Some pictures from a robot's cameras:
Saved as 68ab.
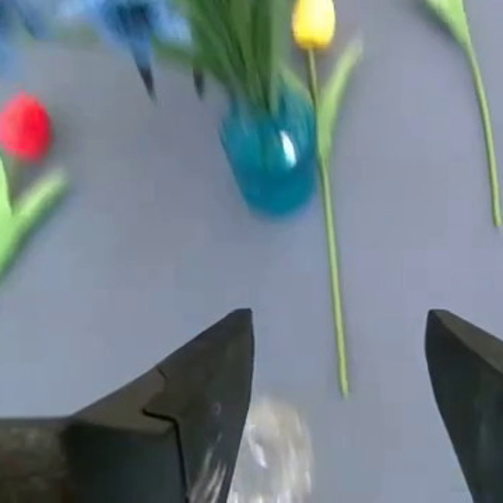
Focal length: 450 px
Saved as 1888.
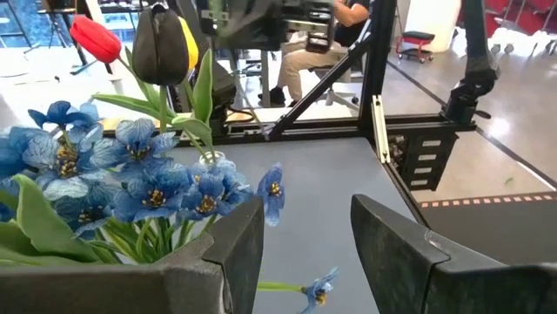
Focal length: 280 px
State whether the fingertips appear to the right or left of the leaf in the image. right
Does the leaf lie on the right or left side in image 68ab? right
